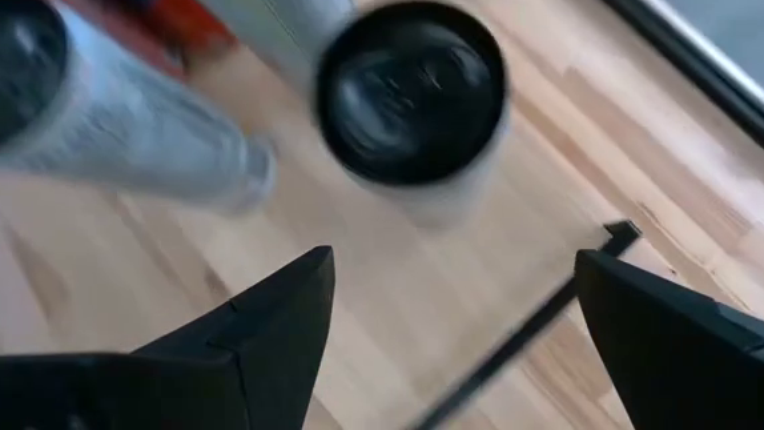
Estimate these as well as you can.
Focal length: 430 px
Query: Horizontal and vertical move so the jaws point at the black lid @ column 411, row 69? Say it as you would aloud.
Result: left by one centimetre, then up by four centimetres
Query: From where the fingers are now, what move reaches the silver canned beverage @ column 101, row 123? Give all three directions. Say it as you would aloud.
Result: left by twelve centimetres, then up by three centimetres, then forward by four centimetres
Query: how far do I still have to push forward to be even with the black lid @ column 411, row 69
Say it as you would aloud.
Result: three centimetres
